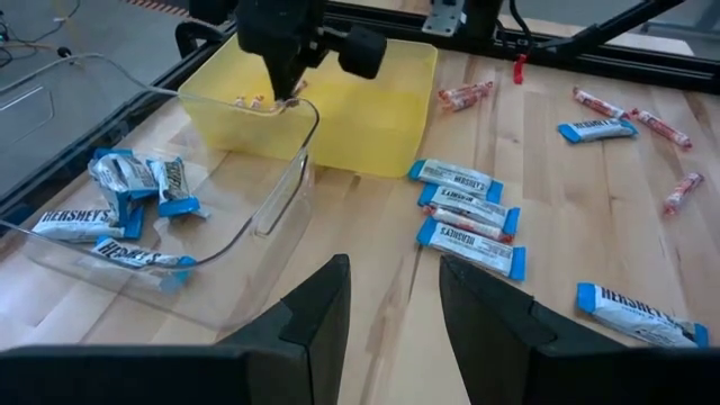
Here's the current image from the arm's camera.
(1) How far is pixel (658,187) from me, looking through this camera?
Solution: Pixel (658,187) appears at a camera distance of 390 millimetres.
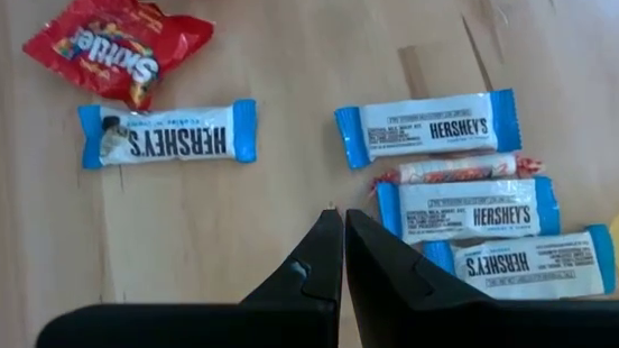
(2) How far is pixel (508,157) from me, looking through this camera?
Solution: Pixel (508,157) appears at a camera distance of 187 millimetres.
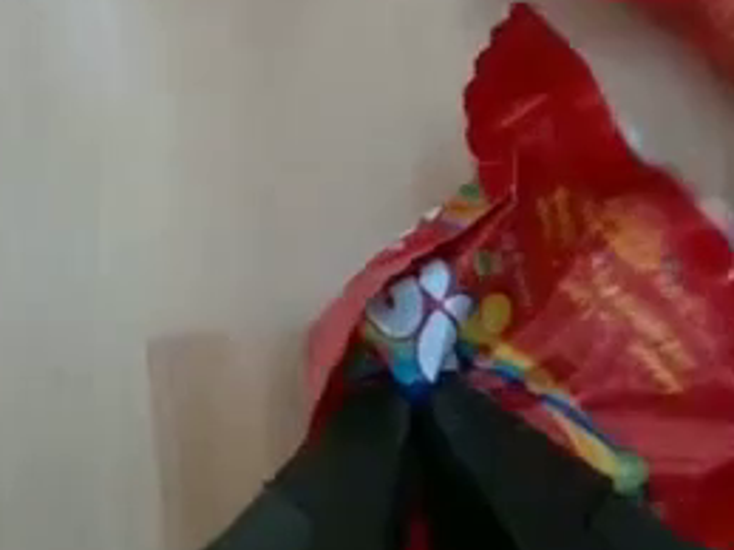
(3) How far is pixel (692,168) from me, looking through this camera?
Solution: Pixel (692,168) appears at a camera distance of 138 millimetres.
